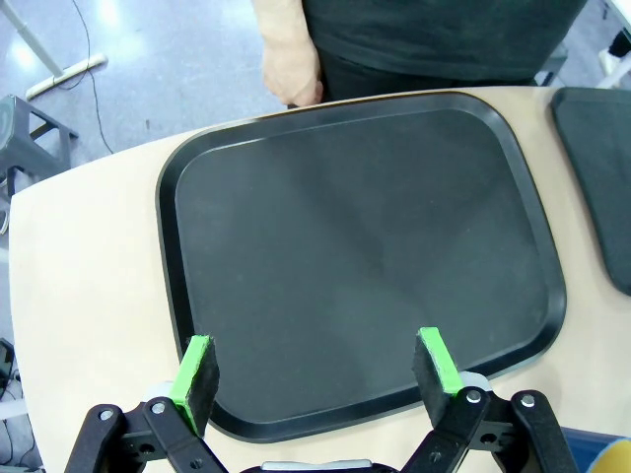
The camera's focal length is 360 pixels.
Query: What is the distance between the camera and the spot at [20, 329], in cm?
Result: 26.3 cm
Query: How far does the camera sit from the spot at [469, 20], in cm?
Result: 28.6 cm
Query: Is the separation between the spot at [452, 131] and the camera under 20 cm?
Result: no
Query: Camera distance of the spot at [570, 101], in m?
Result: 0.344 m
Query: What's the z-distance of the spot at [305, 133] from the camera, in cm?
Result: 31.2 cm
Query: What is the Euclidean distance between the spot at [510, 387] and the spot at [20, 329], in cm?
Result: 47.7 cm
